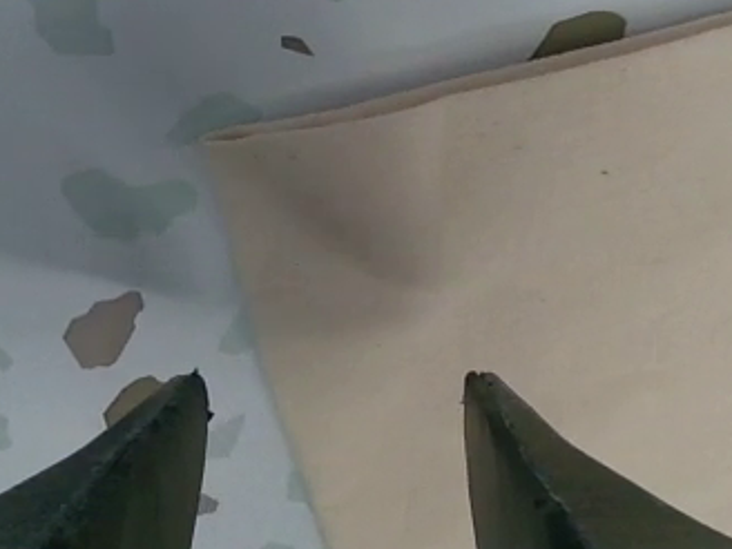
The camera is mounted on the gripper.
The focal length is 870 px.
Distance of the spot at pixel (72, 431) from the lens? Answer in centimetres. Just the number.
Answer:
18.2
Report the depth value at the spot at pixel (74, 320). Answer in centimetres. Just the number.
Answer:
16.4
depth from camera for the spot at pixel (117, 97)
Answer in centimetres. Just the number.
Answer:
13.8
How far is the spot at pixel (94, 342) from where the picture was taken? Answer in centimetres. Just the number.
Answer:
16.8
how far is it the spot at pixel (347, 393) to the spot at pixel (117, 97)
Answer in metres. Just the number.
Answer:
0.083
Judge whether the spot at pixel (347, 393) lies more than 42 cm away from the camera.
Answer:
no
